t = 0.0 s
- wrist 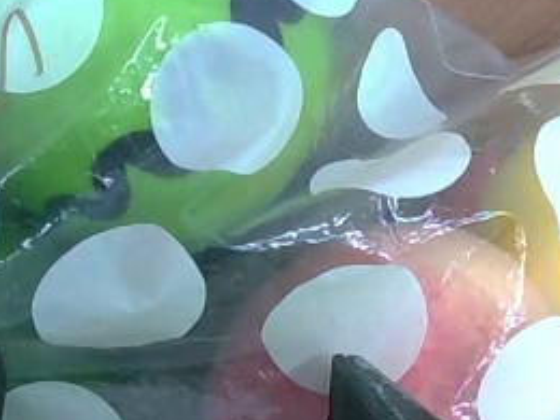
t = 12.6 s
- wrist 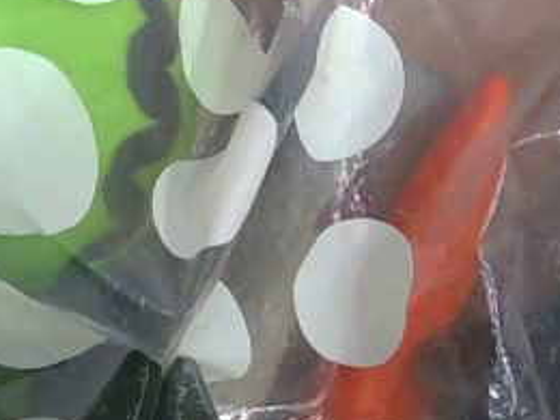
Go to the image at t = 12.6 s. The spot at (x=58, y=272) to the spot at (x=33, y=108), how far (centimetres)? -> 2.7 cm
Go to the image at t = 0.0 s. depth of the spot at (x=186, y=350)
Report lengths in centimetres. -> 14.8 cm
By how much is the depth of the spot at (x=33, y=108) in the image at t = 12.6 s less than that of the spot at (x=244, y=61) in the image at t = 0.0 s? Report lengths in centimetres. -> 2.3 cm
